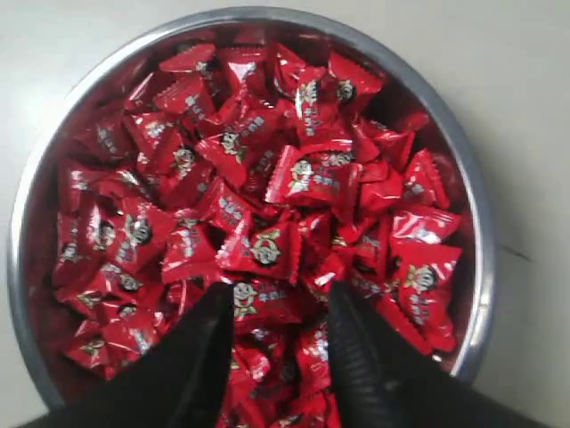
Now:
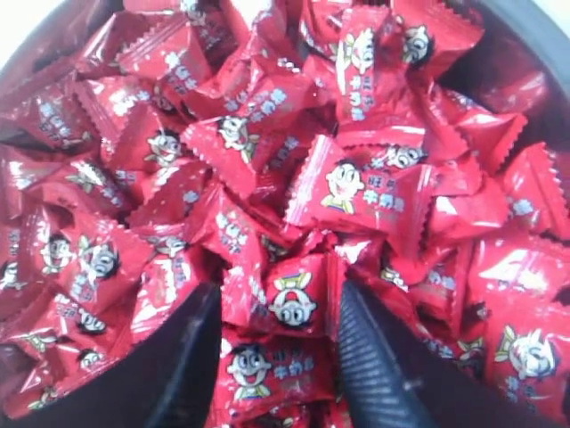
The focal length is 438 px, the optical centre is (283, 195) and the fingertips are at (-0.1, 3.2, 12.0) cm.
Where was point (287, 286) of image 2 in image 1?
[263, 237]
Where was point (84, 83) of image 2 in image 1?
[129, 117]
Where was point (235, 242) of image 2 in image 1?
[231, 216]
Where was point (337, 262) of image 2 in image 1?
[299, 226]
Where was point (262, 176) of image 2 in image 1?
[250, 177]
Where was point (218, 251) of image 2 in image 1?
[220, 225]
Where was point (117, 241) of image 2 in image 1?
[151, 217]
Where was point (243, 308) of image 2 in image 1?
[237, 257]
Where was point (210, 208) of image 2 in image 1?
[215, 194]
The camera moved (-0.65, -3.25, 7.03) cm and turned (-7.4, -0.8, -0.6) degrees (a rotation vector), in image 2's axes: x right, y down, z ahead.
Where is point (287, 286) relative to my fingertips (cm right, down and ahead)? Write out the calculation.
Match in image 1: (263, 237)
Lens distortion: small
Without the rotation = (263, 237) rotated by (7.4, 0.8, 0.6) degrees = (269, 180)
Shift in y = 180 − 286 = -106 px
Pixels from centre = 180 − 195 = -15 px
Depth = (focal length × move down − pixels from centre × move ahead) / shift = (438 × (-3.25) − (-15) × 7.03) / (-106) = (-1423.5 − (-105.45)) / (-106) = -1318.05 / (-106) = 12.4 cm
Right of the camera = (x − centre x) × depth / focal length = (287 − 283) × 12.4 / 438 = 0.1 cm
Down from the camera = (y − centre y) × depth / focal length = (286 − 195) × 12.4 / 438 = 2.6 cm
From the fingertips = (right, down, depth) − fingertips = (0.1, 2.6, 12.4) − (-0.1, 3.2, 12.0) = (0.2, -0.6, 0.4) cm
Between the fingers? maybe
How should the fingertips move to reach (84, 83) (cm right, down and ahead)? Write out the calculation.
Match in image 1: (129, 117)
Lens distortion: small
Without the rotation = (129, 117) rotated by (7.4, 0.8, 0.6) degrees = (132, 56)
Shift in x = 132 − 84 = 48 px
Pixels from centre = 132 − 283 = -151 px
Depth = (focal length × move right − pixels from centre × move ahead) / shift = (438 × (-0.65) − (-151) × 7.03) / 48 = (-284.7 − (-1061.53)) / 48 = 776.83 / 48 = 16.2 cm
Right of the camera = (x − centre x) × depth / focal length = (84 − 283) × 16.2 / 438 = -7.4 cm
Down from the camera = (y − centre y) × depth / focal length = (83 − 195) × 16.2 / 438 = -4.1 cm
From the fingertips = (right, down, depth) − fingertips = (-7.4, -4.1, 16.2) − (-0.1, 3.2, 12.0) = (-7.3, -7.3, 4.2) cm
Between the fingers? no
